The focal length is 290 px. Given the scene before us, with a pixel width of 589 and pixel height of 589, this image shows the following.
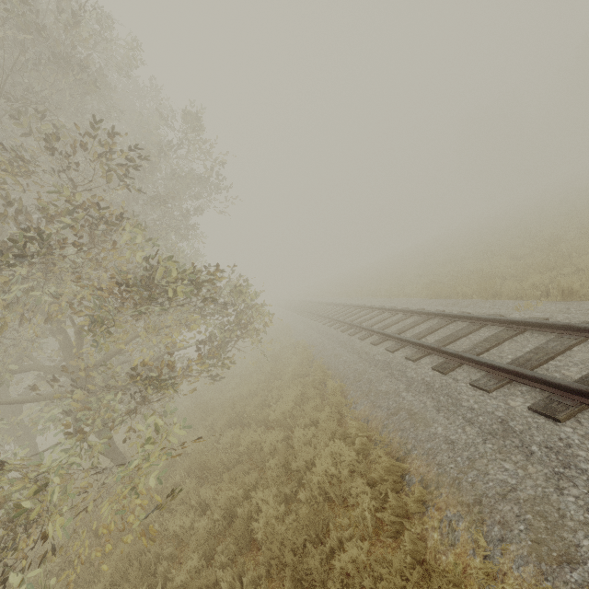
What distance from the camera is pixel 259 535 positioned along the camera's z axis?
13.5 feet

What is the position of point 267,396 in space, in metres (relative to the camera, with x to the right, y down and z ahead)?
(-0.93, 3.50, 10.14)

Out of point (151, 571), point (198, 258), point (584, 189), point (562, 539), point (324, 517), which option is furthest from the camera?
point (584, 189)

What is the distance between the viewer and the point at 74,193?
14.6 ft

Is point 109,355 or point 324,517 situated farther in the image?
point 109,355

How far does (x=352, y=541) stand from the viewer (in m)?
3.74

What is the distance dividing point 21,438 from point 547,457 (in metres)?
12.8

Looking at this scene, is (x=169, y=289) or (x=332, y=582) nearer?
(x=332, y=582)

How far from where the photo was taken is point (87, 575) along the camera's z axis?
4988mm

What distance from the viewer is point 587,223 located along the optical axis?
13844 mm

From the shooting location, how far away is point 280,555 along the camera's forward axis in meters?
3.62

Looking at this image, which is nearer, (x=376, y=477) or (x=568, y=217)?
(x=376, y=477)

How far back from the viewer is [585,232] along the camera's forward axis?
11.9 metres

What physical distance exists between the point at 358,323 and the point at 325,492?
314 inches

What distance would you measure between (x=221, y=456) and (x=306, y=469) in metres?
2.22

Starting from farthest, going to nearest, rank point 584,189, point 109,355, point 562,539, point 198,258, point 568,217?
point 584,189, point 568,217, point 198,258, point 109,355, point 562,539

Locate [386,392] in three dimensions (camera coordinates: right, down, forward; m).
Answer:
(1.95, 2.09, 6.27)

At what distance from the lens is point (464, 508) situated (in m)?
3.28

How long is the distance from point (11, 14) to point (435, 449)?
1016 centimetres

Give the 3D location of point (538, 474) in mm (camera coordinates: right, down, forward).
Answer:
(2648, 1950, 3191)
